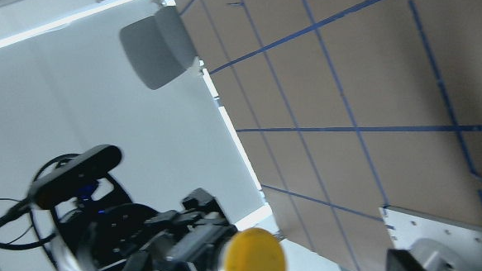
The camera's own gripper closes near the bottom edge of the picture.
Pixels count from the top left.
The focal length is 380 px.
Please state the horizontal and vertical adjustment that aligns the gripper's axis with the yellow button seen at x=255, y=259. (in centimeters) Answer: 0.1 cm to the left, 4.8 cm down.
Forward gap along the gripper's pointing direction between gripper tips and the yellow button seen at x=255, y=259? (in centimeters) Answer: 10.0 cm.
